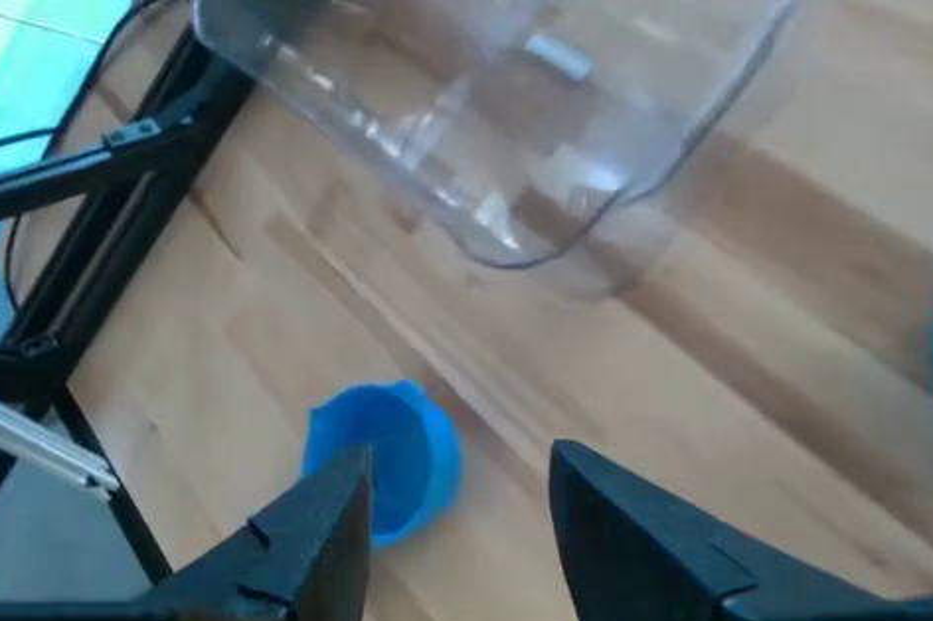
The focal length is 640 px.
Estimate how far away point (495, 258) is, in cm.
34.1
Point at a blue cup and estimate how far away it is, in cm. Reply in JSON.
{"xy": [384, 418], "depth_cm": 33.3}
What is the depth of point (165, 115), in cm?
43.5
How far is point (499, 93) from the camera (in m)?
0.352
